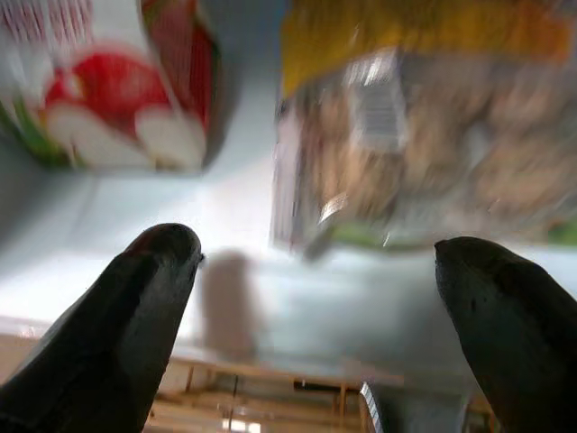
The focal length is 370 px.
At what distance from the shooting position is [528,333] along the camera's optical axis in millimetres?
64

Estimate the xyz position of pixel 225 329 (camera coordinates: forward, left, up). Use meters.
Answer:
(0.116, 0.020, -0.037)

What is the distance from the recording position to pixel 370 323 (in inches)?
4.46

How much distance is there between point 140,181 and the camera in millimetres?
139

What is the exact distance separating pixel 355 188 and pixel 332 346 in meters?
0.05

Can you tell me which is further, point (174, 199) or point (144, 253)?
point (174, 199)

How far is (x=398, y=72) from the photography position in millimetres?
115

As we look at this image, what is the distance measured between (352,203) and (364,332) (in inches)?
1.60

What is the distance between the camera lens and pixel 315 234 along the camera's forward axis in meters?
0.12

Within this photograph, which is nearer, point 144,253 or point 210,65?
point 144,253

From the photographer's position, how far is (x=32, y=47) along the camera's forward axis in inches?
3.89

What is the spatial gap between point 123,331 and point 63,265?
0.279 feet

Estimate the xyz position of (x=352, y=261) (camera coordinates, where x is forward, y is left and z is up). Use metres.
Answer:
(0.120, -0.021, -0.016)

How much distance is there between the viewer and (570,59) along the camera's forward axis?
121 millimetres

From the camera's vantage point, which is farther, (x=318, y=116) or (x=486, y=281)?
(x=318, y=116)

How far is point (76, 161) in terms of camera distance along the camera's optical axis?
0.13 m

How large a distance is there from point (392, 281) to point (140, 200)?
0.315 feet

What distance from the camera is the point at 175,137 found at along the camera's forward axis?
12.0 centimetres

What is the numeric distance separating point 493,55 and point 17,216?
0.18m

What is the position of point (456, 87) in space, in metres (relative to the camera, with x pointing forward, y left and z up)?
(0.116, -0.054, 0.040)

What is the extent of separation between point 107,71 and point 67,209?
6.3 centimetres
